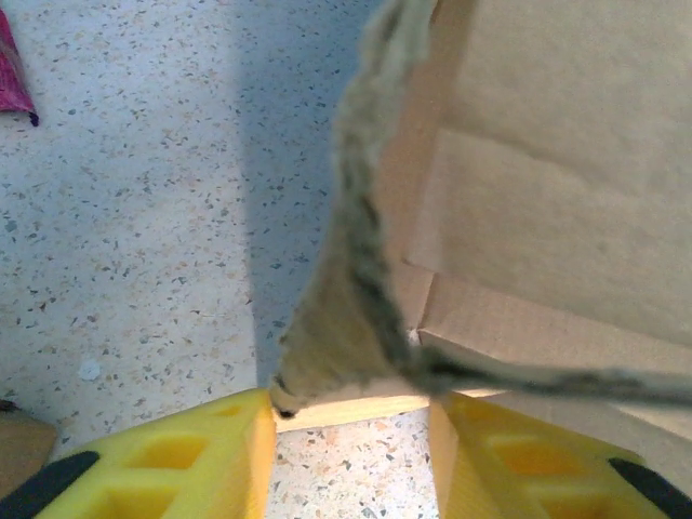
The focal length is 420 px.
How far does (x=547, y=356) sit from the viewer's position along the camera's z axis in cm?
18.9

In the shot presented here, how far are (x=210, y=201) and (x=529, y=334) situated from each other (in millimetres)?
158

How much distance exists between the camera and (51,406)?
0.15m

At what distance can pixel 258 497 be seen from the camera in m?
0.08

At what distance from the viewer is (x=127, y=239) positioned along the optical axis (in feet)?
0.59

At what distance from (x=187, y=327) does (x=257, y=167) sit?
0.274 feet

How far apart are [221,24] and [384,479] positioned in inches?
9.79

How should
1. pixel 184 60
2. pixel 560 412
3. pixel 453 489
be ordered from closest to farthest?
1. pixel 453 489
2. pixel 560 412
3. pixel 184 60

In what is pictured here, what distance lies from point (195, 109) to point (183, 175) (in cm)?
4.0

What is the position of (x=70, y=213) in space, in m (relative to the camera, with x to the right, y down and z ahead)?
(-0.118, -0.019, 0.179)

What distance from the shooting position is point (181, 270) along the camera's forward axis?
17.8 cm

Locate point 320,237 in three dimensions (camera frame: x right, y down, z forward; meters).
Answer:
(-0.012, -0.010, 0.196)

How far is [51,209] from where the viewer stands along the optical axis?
178mm

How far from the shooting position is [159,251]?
0.590ft

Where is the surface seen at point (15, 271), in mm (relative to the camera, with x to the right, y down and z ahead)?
(-131, 5, 165)

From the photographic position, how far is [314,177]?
20.9 cm

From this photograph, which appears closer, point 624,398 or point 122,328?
point 122,328

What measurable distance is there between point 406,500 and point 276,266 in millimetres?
107

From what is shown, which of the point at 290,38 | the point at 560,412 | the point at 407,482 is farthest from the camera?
the point at 290,38

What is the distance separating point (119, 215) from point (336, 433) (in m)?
0.13

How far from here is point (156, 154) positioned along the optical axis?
7.80 inches

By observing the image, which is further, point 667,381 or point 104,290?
point 667,381

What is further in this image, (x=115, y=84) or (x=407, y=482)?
(x=115, y=84)
